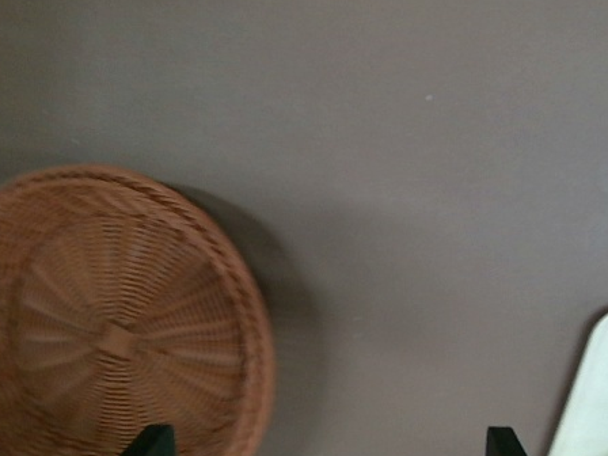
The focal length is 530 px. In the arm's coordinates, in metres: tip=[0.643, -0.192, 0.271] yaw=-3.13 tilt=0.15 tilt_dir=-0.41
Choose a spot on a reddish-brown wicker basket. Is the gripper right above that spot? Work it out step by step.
Reddish-brown wicker basket: pixel (101, 311)
Where the gripper would land: (403, 294)
Error right in the picture ~ -0.256 m
Error up in the picture ~ -0.015 m
Picture right, in the arm's axes = (cos(yaw), sin(yaw)) = (cos(-3.13), sin(-3.13)) = (-1.000, -0.012)
Picture up, in the arm's axes = (-sin(yaw), cos(yaw)) = (0.012, -1.000)
Move = error right * picture right + error up * picture up = -0.256 * (-1.000, -0.012) + (-0.015) * (0.012, -1.000) = (0.256, 0.018) m
New position = tip + move = (0.643, -0.192) + (0.256, 0.018) = (0.899, -0.174) m
Length of the move = sqrt(0.256**2 + 0.018**2) = 0.257 m
Lined up (within 0.02 m)? 0.257 >= 0.02, so no
